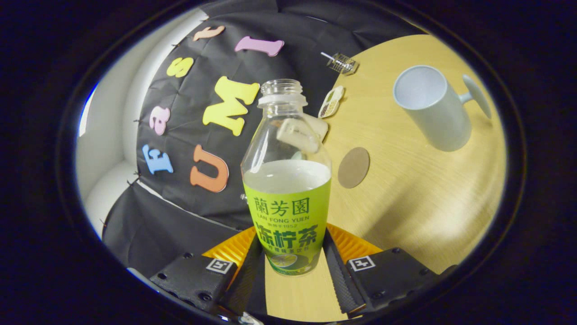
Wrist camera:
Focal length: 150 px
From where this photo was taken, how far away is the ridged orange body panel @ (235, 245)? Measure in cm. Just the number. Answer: 8.9
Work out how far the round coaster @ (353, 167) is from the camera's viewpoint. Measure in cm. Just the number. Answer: 30.6
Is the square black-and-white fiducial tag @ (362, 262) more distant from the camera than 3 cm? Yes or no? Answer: yes
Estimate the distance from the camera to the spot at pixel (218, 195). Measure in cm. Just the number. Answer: 89.5
